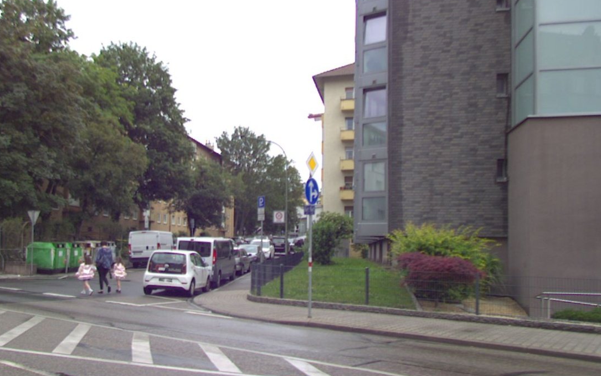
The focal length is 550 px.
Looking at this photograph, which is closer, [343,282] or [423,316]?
[423,316]

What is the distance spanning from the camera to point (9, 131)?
26.1 meters

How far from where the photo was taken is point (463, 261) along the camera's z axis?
42.6 ft

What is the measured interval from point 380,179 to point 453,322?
28.1 feet

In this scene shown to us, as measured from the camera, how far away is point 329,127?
58.4 meters

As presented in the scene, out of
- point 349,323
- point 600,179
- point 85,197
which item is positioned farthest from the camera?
point 85,197

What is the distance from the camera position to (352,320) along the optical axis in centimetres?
1233

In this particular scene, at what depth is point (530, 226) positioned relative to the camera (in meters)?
16.1

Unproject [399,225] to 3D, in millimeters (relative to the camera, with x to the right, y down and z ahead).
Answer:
(3067, 1179, 18307)

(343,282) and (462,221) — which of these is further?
(462,221)

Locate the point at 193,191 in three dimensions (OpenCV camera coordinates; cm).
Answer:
(-1112, 35, 5633)

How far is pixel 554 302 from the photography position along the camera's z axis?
13478mm

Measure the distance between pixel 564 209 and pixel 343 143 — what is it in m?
42.3

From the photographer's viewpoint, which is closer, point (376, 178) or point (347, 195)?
point (376, 178)

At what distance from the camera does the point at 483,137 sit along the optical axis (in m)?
18.4

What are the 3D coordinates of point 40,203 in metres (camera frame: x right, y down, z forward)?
(-14.38, 0.77, 28.91)

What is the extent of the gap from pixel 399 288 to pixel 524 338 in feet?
17.2

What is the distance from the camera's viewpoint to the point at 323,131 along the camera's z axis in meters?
63.7

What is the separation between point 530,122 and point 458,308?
545 cm

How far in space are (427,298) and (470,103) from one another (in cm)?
671

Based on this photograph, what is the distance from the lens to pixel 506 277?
657 inches

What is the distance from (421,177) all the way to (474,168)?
157 centimetres

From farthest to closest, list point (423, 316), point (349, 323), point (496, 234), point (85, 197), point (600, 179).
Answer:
point (85, 197) → point (496, 234) → point (600, 179) → point (423, 316) → point (349, 323)
